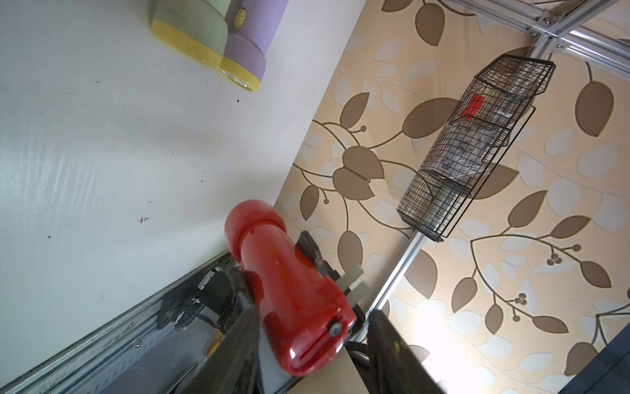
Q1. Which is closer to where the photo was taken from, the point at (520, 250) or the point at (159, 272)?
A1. The point at (159, 272).

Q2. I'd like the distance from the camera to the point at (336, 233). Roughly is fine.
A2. 28 inches.

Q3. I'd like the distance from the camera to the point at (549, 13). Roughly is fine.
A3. 19 inches.

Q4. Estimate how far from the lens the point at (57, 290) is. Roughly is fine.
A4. 7 inches.

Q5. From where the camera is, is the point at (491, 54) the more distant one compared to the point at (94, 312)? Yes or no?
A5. Yes.

